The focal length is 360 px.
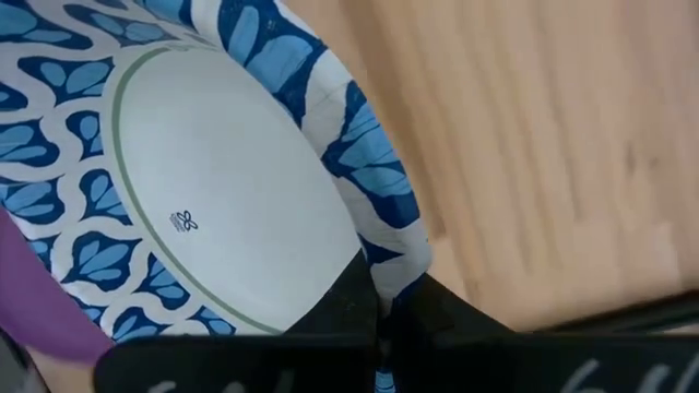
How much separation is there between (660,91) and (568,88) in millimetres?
73

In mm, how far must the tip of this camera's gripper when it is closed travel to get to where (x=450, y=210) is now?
227

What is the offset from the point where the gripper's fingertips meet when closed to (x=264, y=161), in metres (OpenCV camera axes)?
(-0.044, -0.033, 0.036)

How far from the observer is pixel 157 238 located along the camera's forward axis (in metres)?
0.17

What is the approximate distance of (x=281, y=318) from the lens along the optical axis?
0.542 feet

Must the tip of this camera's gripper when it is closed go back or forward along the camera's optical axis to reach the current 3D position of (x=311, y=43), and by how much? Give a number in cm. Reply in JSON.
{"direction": "back", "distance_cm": 4.2}

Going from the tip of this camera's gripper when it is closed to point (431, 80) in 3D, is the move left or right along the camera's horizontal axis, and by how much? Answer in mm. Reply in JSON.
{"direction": "right", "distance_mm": 61}

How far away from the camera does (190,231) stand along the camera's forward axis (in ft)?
0.57

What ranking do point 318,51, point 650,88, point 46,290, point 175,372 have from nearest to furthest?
point 175,372
point 318,51
point 650,88
point 46,290

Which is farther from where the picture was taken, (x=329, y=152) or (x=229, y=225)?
(x=229, y=225)

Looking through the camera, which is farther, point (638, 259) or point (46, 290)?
point (46, 290)

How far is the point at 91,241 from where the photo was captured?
16.1 cm

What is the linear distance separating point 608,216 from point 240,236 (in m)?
0.32

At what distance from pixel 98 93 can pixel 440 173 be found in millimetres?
251

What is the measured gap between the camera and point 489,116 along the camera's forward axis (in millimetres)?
302

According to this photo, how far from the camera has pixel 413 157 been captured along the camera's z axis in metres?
0.31

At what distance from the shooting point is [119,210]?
16.5cm

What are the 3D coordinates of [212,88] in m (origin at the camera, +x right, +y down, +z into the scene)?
(-0.054, -0.043, 0.142)

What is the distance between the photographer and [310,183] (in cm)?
13.5

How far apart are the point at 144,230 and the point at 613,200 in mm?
360

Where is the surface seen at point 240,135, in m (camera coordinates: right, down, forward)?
(-0.044, -0.025, 0.147)

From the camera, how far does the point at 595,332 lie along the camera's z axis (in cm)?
32.1

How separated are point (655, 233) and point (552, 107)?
0.487ft

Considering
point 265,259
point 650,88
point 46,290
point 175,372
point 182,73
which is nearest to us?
point 175,372

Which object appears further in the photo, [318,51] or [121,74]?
[121,74]

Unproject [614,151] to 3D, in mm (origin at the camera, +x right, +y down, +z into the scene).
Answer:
(229, -39, 301)
